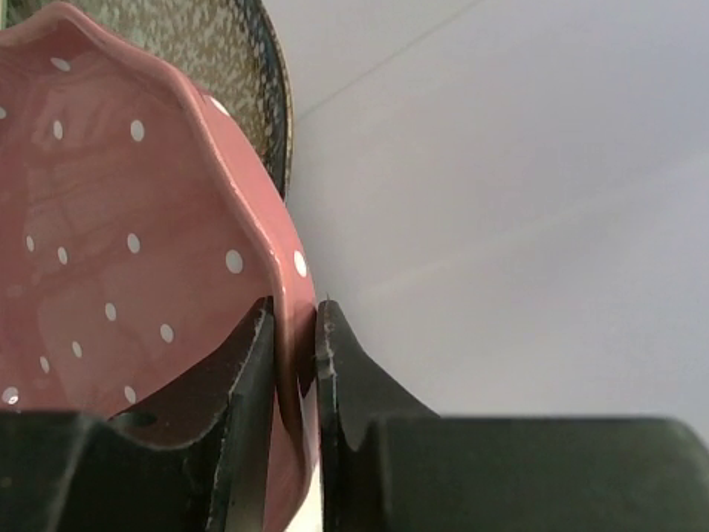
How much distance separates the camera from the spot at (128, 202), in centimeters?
Approx. 18.0 cm.
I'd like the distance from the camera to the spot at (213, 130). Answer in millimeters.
Approx. 128 mm.
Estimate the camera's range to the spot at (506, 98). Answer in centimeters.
Approx. 60.5 cm.
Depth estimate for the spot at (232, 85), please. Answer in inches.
Approx. 9.9 in.
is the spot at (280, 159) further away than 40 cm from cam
No.
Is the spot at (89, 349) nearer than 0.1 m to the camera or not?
No.
